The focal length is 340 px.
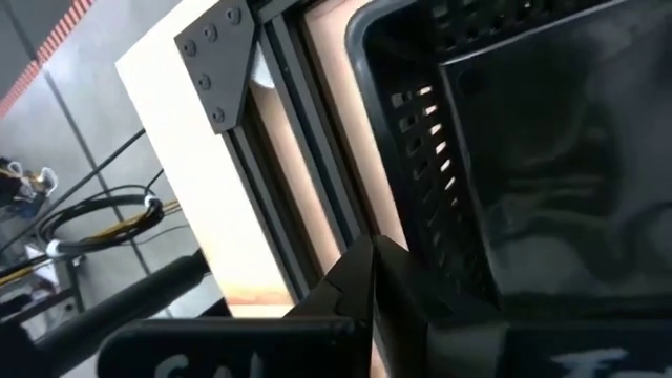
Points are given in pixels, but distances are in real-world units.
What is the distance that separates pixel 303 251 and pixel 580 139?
6.47 inches

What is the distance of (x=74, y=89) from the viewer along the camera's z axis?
5.993 ft

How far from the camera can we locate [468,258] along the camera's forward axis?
162 mm

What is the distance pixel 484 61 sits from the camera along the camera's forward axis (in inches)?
5.72

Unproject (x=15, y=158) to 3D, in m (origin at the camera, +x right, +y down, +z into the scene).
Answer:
(-2.413, -0.258, 2.507)

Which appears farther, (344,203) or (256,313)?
(256,313)

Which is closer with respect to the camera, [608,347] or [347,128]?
[608,347]

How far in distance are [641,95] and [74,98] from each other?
7.839 ft

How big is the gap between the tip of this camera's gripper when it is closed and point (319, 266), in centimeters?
13.1

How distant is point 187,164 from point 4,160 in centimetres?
325.3

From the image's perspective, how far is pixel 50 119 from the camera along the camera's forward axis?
2055mm

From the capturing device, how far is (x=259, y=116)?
0.213 m

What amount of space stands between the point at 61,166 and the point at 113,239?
1938 mm

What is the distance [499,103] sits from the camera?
0.148m

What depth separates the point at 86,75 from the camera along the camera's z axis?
67.81 inches

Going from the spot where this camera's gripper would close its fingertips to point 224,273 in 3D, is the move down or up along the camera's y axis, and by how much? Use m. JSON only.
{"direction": "down", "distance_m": 0.053}

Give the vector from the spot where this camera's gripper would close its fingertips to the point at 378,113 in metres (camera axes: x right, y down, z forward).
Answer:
(0.003, -0.045, 0.003)

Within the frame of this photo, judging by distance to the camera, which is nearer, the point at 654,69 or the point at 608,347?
the point at 608,347

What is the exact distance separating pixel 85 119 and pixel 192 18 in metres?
2.140

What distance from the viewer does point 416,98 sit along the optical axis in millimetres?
135

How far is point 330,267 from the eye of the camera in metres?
0.233

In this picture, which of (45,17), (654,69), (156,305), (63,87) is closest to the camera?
(654,69)

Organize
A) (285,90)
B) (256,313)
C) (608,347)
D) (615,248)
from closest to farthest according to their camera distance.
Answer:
(608,347) → (615,248) → (285,90) → (256,313)

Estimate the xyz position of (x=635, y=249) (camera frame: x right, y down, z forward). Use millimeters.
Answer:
(125, 24, 142)

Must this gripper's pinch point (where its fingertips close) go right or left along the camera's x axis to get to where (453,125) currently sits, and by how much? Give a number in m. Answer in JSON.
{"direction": "right", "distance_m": 0.043}

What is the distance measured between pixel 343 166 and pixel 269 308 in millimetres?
161

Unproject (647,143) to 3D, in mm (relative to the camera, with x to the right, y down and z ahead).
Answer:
(117, -19, 128)
